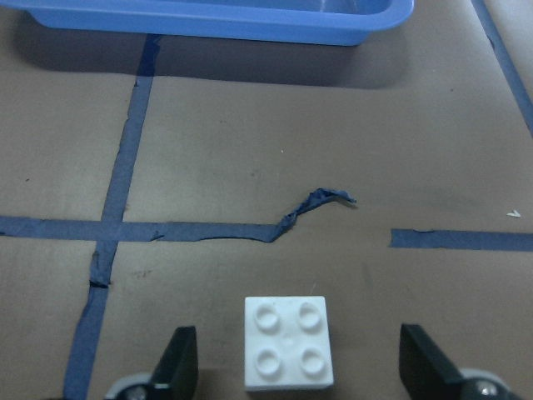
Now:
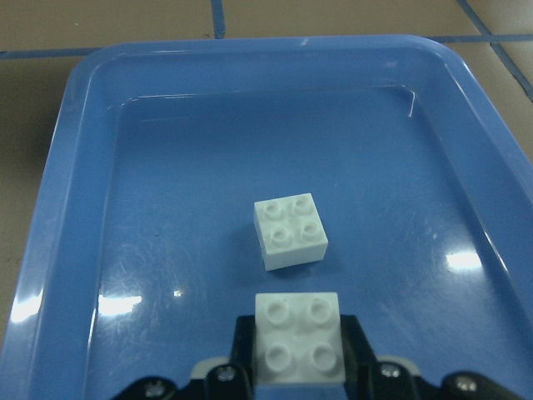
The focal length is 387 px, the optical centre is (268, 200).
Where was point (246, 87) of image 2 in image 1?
out of view
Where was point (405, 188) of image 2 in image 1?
out of view
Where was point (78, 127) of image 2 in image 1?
out of view
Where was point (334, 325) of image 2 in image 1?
moved
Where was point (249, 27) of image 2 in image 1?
out of view
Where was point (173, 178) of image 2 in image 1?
out of view
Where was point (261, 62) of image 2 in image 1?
out of view
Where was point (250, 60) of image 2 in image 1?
out of view
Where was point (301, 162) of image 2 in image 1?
out of view
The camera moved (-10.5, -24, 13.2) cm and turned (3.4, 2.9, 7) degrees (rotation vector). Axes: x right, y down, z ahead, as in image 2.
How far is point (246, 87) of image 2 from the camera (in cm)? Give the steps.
In image 1: out of view, so can't triangulate
Depth ≈ 28.3 cm
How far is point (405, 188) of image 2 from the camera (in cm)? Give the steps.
In image 1: out of view, so can't triangulate
Depth ≈ 24.2 cm
